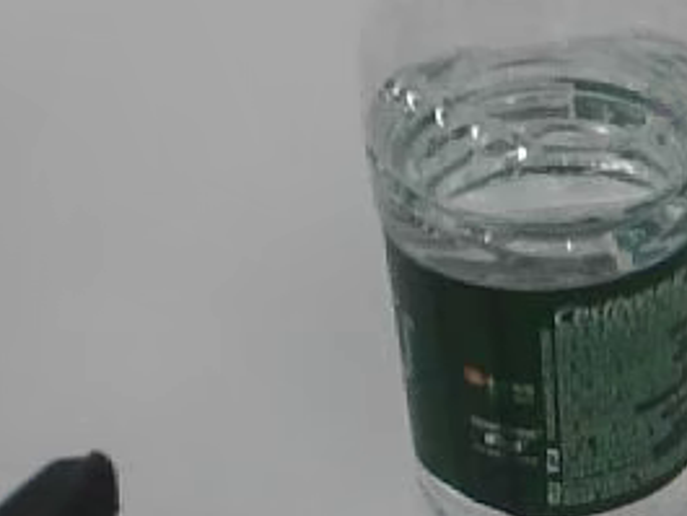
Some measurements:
depth at pixel (576, 156) ... 20 cm
pixel (263, 276) camera distance ... 34 cm
extra depth of pixel (42, 335) over pixel (524, 169) ... 14 cm
pixel (136, 390) depth beyond pixel (480, 245) ... 11 cm
viewer distance to pixel (416, 94) ... 20 cm
